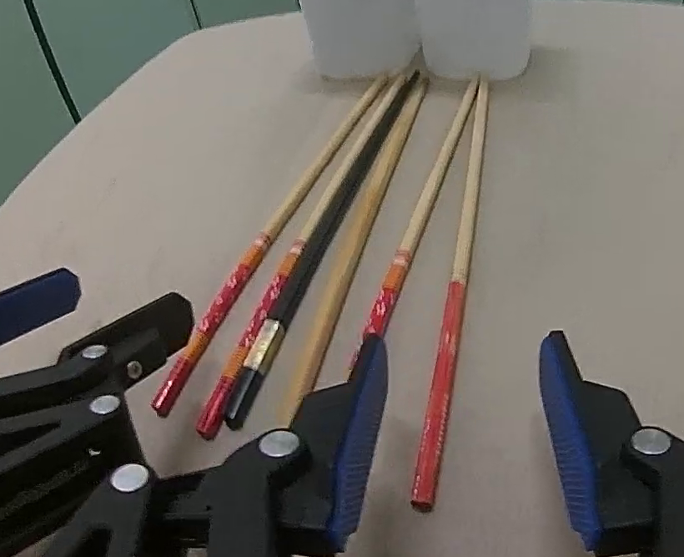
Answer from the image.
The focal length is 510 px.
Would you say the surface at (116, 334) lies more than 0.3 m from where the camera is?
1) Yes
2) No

2

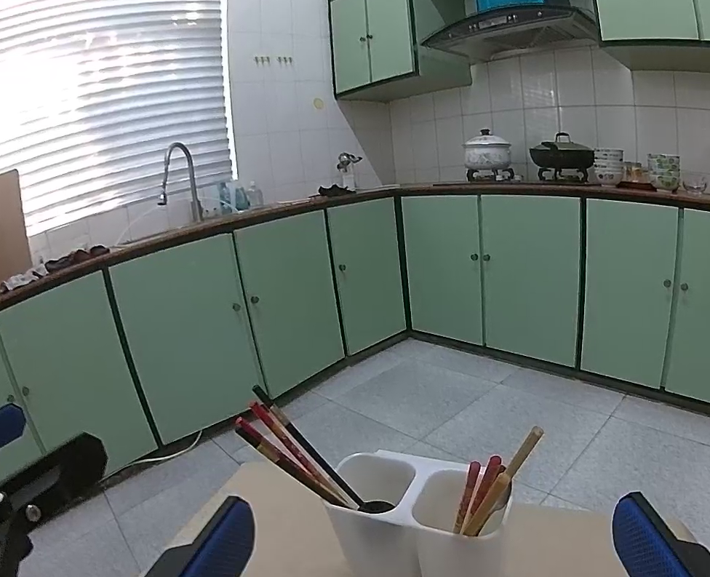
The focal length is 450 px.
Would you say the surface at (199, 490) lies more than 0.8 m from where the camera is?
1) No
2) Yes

2

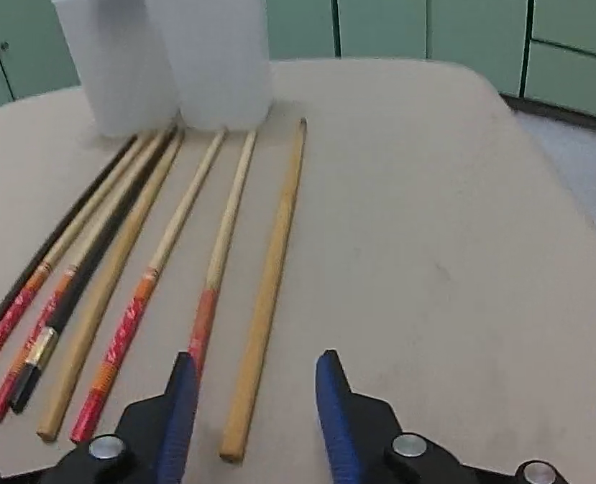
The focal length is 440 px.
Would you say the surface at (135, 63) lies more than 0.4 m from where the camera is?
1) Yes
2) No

2

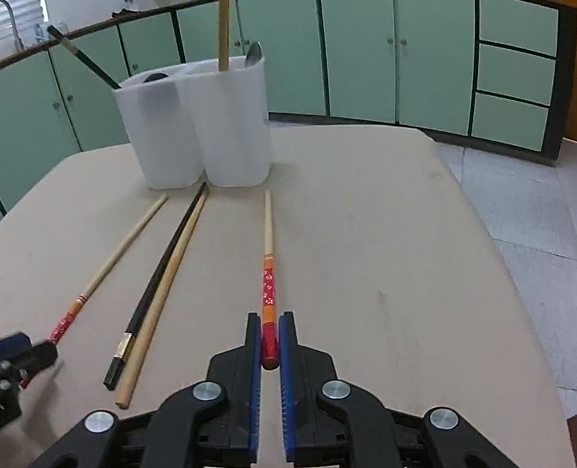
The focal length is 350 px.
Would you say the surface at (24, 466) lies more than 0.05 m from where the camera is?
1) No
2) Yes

2

